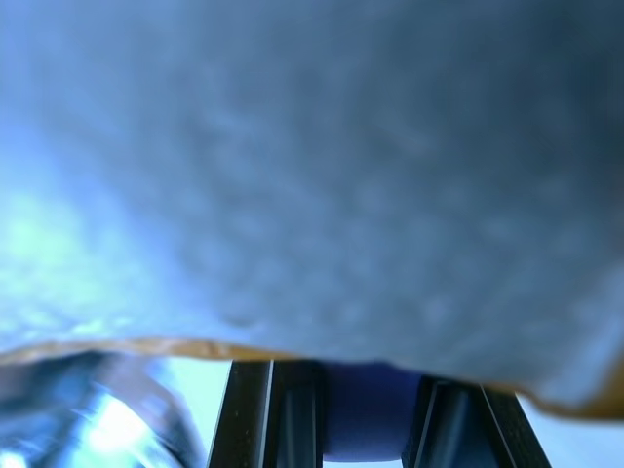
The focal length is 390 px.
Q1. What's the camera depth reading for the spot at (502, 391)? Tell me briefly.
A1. Measured from the camera, the spot at (502, 391) is 6.4 cm away.

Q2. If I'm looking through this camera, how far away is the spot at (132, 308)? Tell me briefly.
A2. Along the camera's viewing axis, the spot at (132, 308) is 6.0 cm out.

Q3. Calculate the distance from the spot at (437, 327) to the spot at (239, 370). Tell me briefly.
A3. Measured in 3D, the distance from the spot at (437, 327) to the spot at (239, 370) is 3.4 cm.

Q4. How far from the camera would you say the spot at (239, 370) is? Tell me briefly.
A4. From where the picture was taken, the spot at (239, 370) is about 6.6 cm away.

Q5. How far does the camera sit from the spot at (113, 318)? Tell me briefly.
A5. Measured from the camera, the spot at (113, 318) is 6.2 cm away.

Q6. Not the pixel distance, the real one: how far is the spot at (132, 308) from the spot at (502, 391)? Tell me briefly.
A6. The spot at (132, 308) and the spot at (502, 391) are 6.2 cm apart.

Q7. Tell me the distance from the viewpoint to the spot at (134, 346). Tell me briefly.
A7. The range from the camera to the spot at (134, 346) is 6.8 cm.

